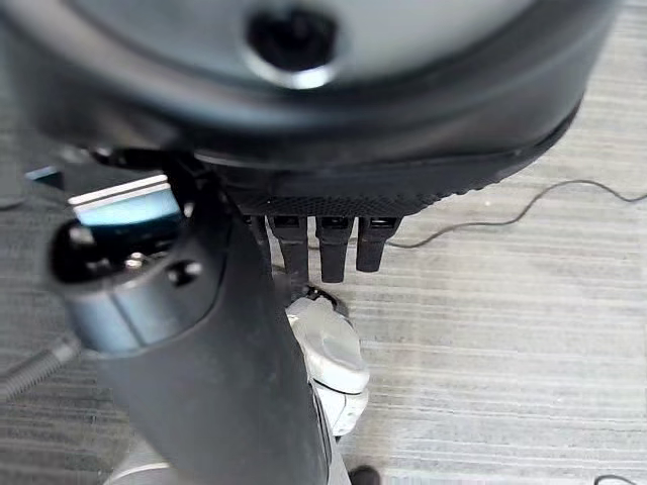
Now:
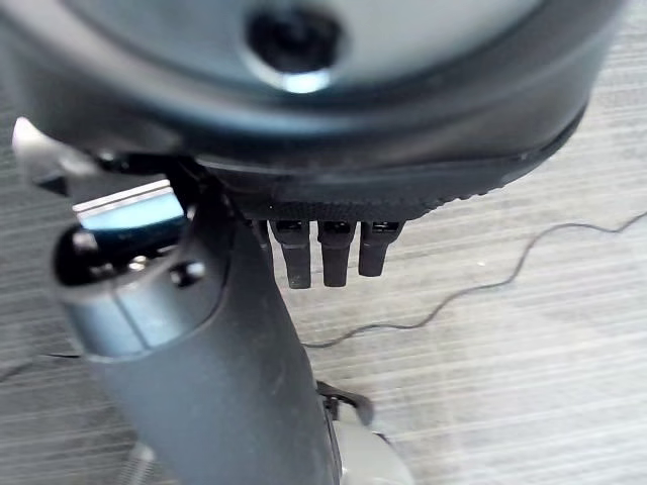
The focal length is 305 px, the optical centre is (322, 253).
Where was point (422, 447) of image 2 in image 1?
[383, 357]
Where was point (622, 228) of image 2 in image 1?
[634, 200]
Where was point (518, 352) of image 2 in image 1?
[497, 292]
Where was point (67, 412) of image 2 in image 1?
hidden
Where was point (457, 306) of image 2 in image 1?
[451, 239]
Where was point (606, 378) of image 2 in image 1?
[574, 334]
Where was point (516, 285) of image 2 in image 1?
[514, 230]
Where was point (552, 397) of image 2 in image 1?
[517, 340]
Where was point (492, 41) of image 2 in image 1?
on the gripper
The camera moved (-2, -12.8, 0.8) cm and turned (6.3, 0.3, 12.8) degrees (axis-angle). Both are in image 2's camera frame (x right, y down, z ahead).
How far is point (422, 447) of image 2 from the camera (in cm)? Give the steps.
In image 1: (383, 357)
Lens distortion: small
With the camera's turn undone = (383, 357) rotated by (-6.3, -0.3, -12.8) degrees = (410, 379)
Disparity in y = 379 − 447 = -68 px
Pixels from centre = 379 − 253 = 126 px
Depth = (focal length × move down − pixels from centre × move ahead) ÷ disparity = (305 × (-12.8) − 126 × 0.8) ÷ (-68) = (-3904 − 100.8) ÷ (-68) = -4004.8 ÷ (-68) = 58.9 cm
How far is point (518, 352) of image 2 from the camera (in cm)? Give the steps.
In image 1: (497, 292)
Lens distortion: small
With the camera's turn undone = (497, 292) rotated by (-6.3, -0.3, -12.8) degrees = (505, 286)
Disparity in y = 286 − 352 = -66 px
Pixels from centre = 286 − 253 = 33 px
Depth = (focal length × move down − pixels from centre × move ahead) ÷ disparity = (305 × (-12.8) − 33 × 0.8) ÷ (-66) = (-3904 − 26.4) ÷ (-66) = -3930.4 ÷ (-66) = 59.6 cm
